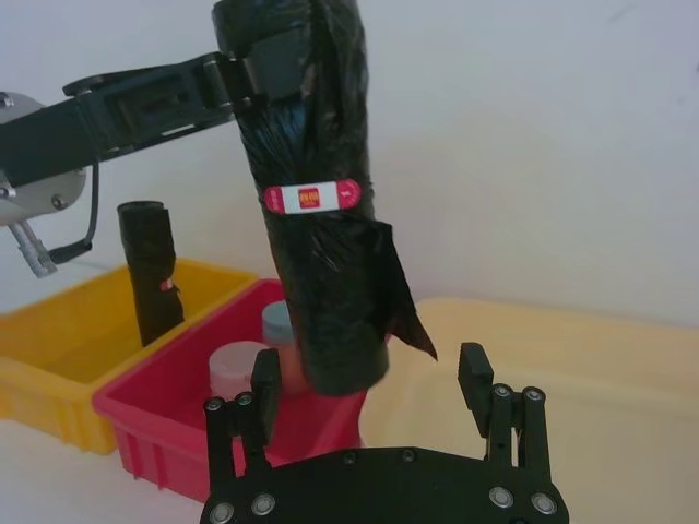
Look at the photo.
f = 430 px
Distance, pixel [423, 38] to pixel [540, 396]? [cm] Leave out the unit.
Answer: 38
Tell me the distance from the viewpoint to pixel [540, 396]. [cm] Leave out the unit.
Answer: 14
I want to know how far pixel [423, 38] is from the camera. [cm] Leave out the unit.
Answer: 42
